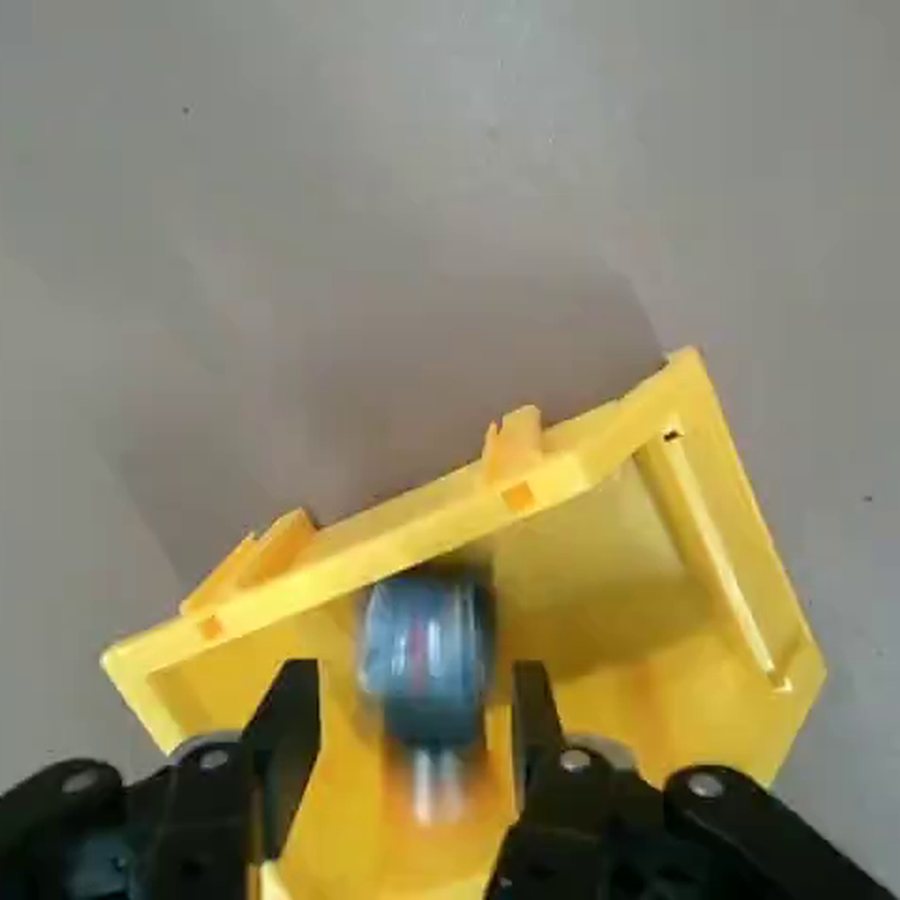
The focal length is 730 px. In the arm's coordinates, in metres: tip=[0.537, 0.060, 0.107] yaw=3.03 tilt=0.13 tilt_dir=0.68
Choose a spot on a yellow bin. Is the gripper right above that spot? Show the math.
Yellow bin: pixel (615, 529)
Going straight down, the gripper lands at: (452, 576)
Error right in the picture ≈ 0.052 m
Error up in the picture ≈ 0.007 m
Picture right, in the arm's axes = (cos(yaw), sin(yaw)) = (cos(3.03), sin(3.03)) = (-0.994, 0.111)
Picture up, in the arm's axes = (-sin(yaw), cos(yaw)) = (-0.111, -0.994)
Move = error right · picture right + error up · picture up = 0.052 · (-0.994, 0.111) + 0.007 · (-0.111, -0.994) = (-0.052, -0.001) m
Target = tip + move = (0.537, 0.060) + (-0.052, -0.001) = (0.485, 0.059) m
Distance to move = √((-0.052)² + (-0.001)²) = 0.052 m
Lined up (within 0.02 m)? 0.052 ≥ 0.02, so no
